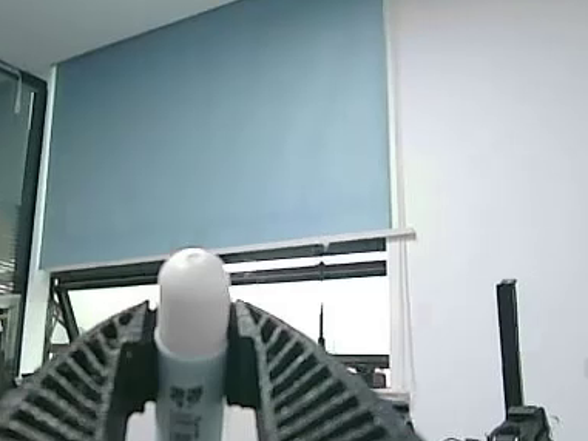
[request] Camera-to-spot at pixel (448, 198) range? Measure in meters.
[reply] 2.19
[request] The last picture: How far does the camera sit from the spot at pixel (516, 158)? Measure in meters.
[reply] 2.09
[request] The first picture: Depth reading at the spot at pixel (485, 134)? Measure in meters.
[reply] 2.15
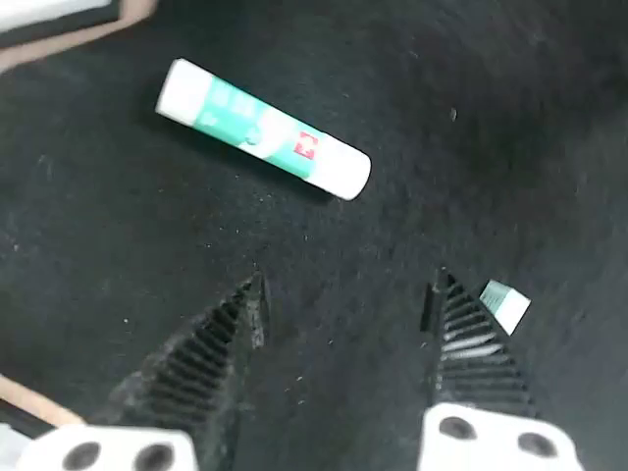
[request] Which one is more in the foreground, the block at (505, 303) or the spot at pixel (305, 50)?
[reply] spot at pixel (305, 50)
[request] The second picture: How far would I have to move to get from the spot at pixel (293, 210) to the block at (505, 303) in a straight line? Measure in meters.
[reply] 0.12
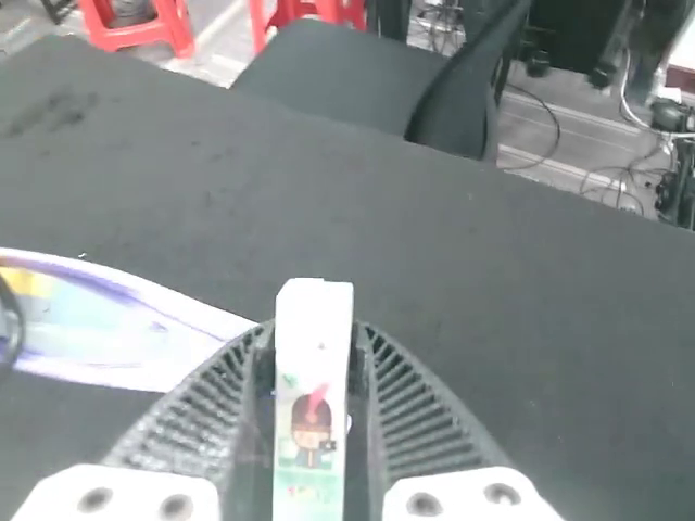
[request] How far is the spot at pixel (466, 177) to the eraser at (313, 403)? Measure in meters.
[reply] 0.37
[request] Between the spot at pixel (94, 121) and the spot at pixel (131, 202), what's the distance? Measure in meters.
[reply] 0.13
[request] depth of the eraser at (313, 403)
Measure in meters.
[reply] 0.12
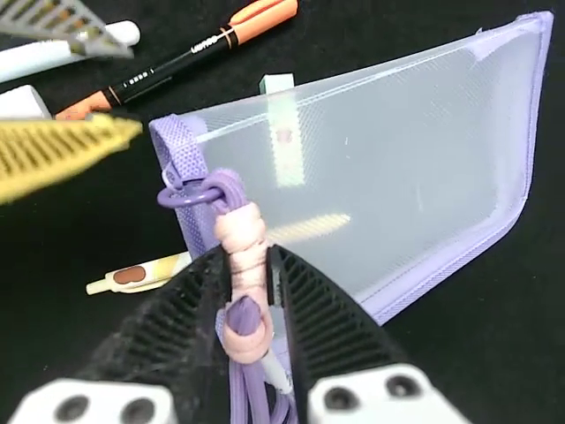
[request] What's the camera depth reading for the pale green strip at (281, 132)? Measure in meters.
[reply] 0.19
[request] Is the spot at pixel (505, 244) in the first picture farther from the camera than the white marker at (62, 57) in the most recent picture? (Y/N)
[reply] Y
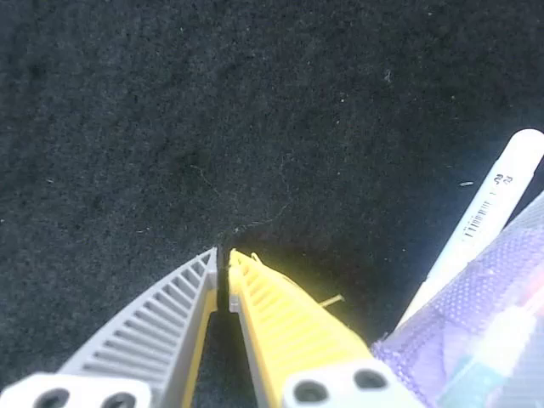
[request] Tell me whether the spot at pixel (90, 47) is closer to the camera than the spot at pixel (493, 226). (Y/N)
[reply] N
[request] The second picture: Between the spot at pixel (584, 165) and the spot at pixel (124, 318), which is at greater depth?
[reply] spot at pixel (584, 165)
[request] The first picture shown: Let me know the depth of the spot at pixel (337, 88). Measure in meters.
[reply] 2.49
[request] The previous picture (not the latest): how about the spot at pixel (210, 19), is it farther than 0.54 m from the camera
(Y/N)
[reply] N
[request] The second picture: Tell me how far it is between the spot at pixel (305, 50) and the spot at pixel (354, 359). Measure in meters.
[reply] 0.14
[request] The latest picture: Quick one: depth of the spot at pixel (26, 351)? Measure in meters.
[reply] 0.16
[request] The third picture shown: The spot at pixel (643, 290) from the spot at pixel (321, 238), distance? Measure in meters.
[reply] 0.27
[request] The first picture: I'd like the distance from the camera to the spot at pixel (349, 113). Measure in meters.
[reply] 2.45
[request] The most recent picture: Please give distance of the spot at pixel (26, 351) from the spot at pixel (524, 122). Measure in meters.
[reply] 0.23
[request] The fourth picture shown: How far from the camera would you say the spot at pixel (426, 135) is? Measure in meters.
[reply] 0.22
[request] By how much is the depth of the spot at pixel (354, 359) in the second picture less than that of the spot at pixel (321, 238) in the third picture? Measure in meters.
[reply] 0.23
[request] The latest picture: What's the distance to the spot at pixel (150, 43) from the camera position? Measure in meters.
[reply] 0.17
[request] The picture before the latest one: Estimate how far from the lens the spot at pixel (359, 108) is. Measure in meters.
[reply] 0.21
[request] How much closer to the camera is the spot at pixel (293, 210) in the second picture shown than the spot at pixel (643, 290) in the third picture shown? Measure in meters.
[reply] 0.21
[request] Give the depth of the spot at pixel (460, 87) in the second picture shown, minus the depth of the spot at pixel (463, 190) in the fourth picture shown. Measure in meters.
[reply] -0.04
